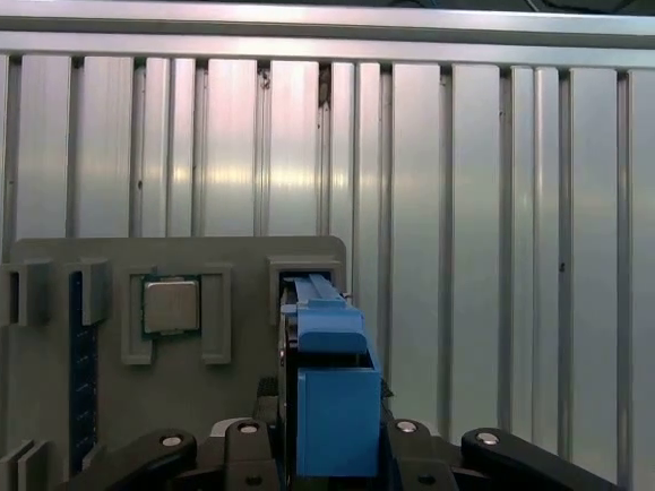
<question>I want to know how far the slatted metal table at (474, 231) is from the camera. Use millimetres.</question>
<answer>That's 292 mm.</answer>
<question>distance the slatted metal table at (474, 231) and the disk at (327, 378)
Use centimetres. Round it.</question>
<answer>My estimate is 21 cm.</answer>
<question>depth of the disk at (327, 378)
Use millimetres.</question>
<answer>116 mm.</answer>
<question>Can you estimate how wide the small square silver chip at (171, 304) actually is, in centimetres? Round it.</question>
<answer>Around 3 cm, I'd say.</answer>
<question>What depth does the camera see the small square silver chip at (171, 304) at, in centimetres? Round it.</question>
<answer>27 cm from the camera.</answer>
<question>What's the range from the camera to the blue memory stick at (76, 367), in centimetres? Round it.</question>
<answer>Depth: 25 cm.</answer>
